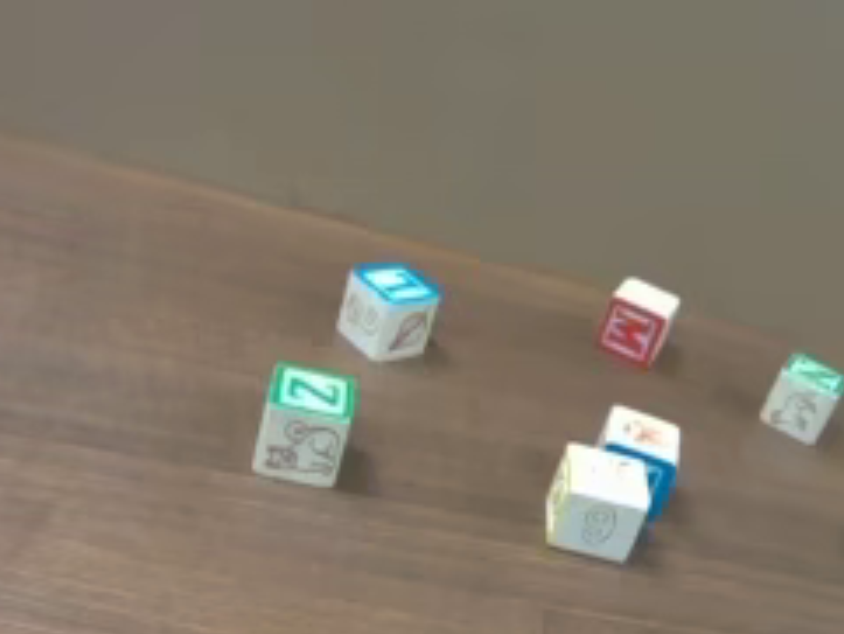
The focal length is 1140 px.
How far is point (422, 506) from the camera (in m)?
0.417
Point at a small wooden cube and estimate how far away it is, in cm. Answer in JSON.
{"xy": [313, 394], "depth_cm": 40.0}
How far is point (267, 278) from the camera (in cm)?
53.1
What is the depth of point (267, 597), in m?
0.352
